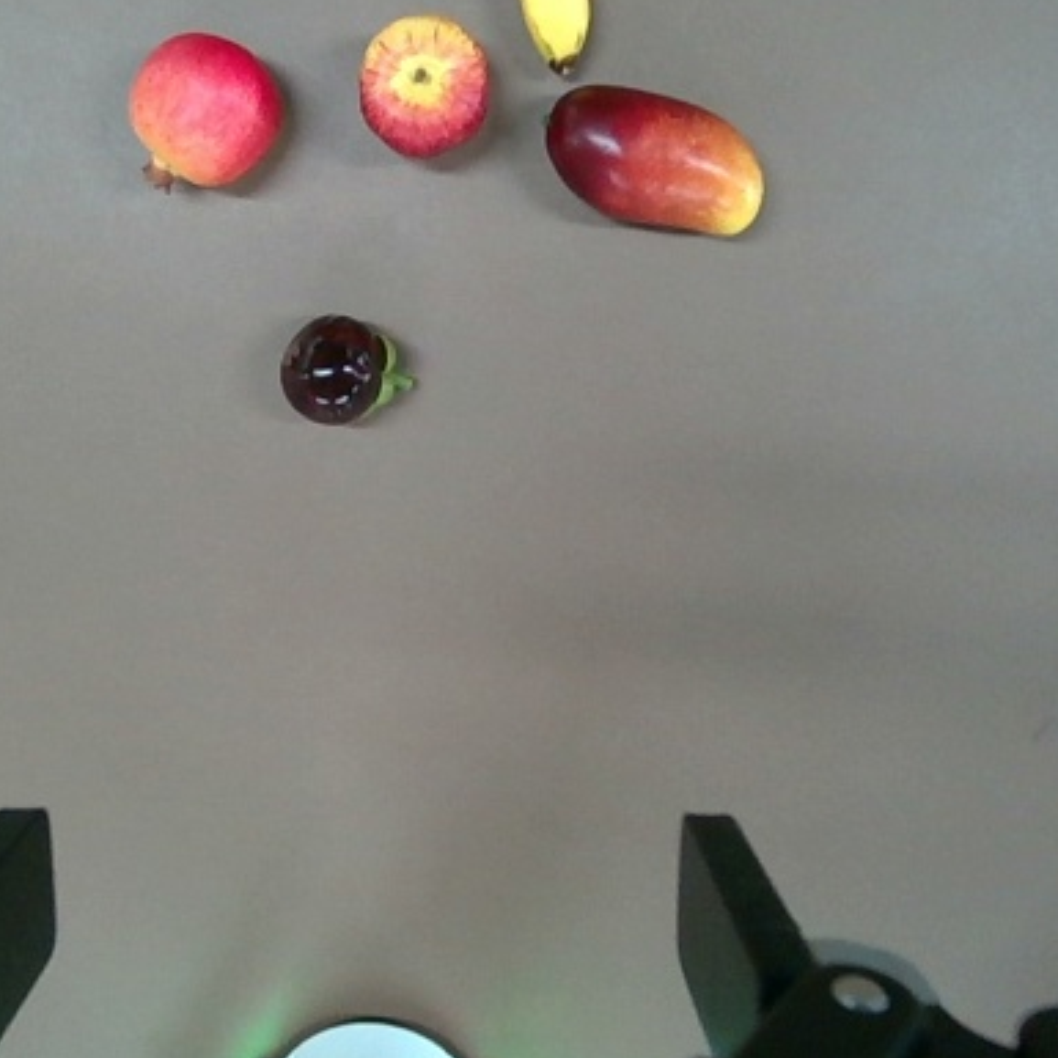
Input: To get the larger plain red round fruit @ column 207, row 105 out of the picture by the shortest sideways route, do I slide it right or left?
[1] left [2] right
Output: 1
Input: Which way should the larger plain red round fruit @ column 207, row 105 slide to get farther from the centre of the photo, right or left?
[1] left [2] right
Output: 1
